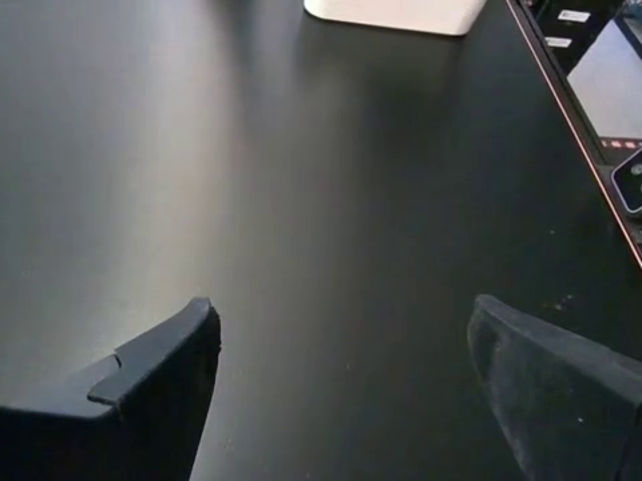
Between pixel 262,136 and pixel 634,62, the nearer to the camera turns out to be pixel 262,136.
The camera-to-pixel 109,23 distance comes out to 15.6 inches.
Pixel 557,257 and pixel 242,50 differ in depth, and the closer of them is pixel 557,257.
